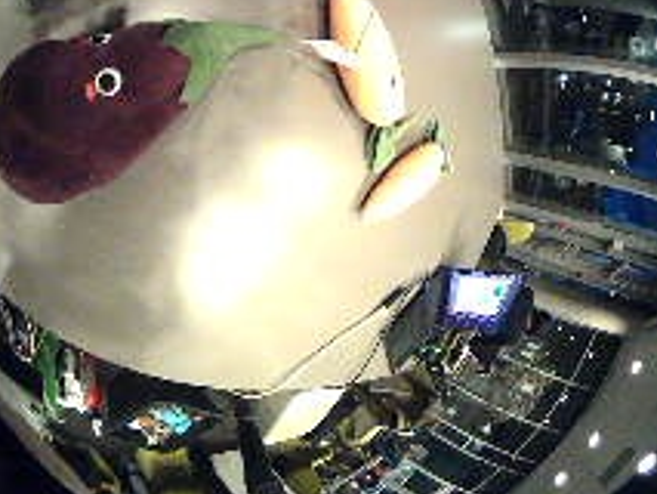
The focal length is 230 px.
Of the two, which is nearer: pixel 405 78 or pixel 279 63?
pixel 279 63

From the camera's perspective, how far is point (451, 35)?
267mm

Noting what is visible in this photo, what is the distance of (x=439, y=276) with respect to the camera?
61.7cm

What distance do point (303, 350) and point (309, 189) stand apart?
0.266 metres

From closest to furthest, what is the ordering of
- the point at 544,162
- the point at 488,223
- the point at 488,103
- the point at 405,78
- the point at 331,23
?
the point at 331,23 < the point at 405,78 < the point at 488,103 < the point at 488,223 < the point at 544,162

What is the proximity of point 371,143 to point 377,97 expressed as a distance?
7.4 cm

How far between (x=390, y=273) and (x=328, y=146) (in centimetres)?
29.3

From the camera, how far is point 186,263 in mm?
201

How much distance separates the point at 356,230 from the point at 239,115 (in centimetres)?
21.4

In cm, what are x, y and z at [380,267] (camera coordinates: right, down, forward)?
(9.1, 3.8, 41.4)

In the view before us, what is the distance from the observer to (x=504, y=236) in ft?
6.388

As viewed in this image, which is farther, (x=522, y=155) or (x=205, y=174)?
(x=522, y=155)

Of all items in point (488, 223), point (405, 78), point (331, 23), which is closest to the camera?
point (331, 23)

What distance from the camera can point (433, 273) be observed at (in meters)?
0.618

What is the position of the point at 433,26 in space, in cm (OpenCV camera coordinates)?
(17.3, -33.9, 23.4)

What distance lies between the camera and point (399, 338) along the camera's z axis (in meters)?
0.612

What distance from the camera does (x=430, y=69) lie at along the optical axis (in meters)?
0.274

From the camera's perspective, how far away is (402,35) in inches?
8.40

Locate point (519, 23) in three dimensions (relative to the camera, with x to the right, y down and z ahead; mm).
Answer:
(2076, -2131, 1139)

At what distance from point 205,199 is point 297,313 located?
202 millimetres

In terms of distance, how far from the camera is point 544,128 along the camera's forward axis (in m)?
2.804

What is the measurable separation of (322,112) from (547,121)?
5.040 m

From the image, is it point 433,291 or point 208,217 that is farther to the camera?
point 433,291
